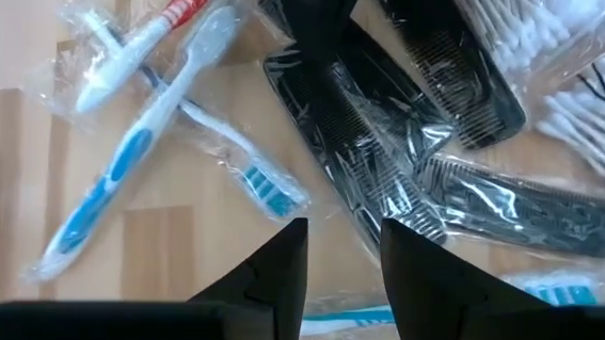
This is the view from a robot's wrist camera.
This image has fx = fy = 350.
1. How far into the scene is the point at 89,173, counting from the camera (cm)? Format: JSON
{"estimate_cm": 18.4}
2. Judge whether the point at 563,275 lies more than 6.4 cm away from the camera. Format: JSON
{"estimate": true}
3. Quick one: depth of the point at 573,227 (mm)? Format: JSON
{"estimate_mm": 150}
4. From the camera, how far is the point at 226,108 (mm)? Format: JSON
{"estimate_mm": 181}
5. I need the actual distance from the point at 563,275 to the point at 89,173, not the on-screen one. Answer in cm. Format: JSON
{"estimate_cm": 23.3}
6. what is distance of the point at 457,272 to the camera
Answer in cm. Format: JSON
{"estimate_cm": 6.9}
